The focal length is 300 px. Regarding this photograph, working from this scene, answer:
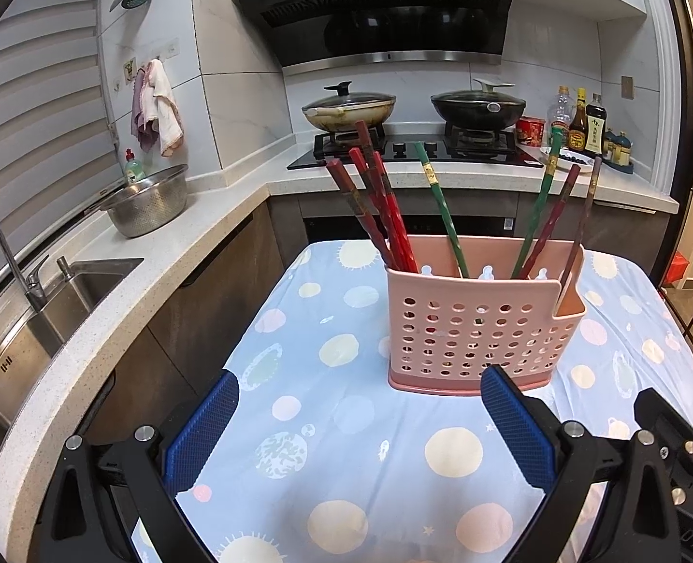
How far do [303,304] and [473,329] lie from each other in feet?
0.833

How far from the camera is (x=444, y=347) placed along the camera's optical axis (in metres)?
0.240

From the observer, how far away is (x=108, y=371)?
0.312m

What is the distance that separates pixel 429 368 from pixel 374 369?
0.235 feet

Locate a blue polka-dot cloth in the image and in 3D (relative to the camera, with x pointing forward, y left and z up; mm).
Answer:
[357,451], at (239, -9, -154)

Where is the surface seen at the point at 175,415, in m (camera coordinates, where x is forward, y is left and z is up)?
(0.070, 0.050, -0.039)

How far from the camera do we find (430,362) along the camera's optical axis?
25.9 cm

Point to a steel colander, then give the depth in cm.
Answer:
(147, 205), 57.8 cm

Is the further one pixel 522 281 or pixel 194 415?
pixel 522 281

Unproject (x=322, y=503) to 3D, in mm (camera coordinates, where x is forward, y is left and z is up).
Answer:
(200, 23, -188)

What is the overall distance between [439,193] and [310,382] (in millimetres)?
229

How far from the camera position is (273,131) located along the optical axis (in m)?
1.052

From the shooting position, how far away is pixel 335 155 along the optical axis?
0.891 m

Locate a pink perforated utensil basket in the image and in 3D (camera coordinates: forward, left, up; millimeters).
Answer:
(483,330), at (219, -109, -40)

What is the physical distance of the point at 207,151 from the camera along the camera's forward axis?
0.742m

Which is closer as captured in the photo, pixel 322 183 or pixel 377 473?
pixel 377 473

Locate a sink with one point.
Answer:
(23, 325)

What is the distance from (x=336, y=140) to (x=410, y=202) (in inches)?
15.81

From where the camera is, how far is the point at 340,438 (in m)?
0.252

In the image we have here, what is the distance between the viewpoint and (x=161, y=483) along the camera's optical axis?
0.149 feet

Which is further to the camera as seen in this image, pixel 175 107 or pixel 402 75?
pixel 402 75
